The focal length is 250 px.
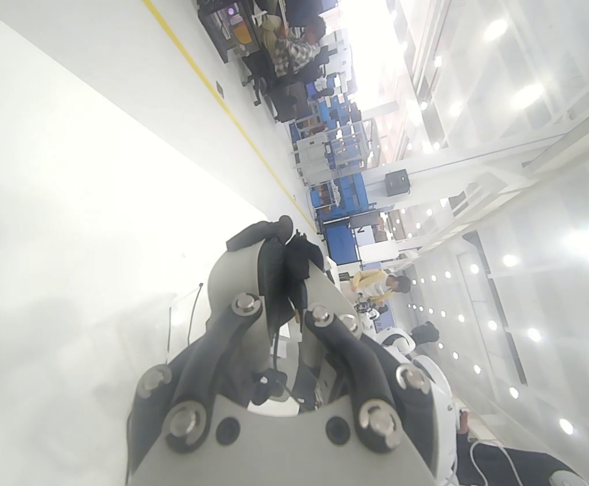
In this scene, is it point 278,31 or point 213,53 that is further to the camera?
point 278,31

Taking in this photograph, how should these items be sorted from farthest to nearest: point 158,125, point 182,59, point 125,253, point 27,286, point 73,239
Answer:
point 182,59
point 158,125
point 125,253
point 73,239
point 27,286

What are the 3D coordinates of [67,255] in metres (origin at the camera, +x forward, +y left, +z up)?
(0.226, 0.205, -0.012)

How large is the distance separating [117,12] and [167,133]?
0.595 meters

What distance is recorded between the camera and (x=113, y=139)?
1.027 feet

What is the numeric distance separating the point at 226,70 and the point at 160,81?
140.8cm

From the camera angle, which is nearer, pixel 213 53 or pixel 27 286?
pixel 27 286

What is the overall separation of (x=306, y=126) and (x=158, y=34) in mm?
4769

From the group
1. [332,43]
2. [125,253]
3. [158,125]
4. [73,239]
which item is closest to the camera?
[73,239]

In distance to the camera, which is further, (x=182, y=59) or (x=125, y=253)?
(x=182, y=59)

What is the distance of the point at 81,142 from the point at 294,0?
3.355m

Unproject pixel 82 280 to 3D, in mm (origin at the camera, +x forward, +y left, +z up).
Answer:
(233, 198, -36)

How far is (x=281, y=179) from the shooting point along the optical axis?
13.422 feet

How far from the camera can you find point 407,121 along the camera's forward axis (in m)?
6.859

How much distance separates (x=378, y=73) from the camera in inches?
255.03

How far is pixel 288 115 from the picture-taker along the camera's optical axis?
455.7cm

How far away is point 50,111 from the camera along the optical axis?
24.6 centimetres

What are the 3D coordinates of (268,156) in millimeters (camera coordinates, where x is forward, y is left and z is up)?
(3631, 376, 1210)

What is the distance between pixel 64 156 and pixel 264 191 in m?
3.015

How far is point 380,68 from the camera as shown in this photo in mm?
6450

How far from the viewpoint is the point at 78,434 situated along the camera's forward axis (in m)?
0.199

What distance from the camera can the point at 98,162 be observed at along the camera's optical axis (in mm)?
283

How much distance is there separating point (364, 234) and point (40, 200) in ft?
23.053
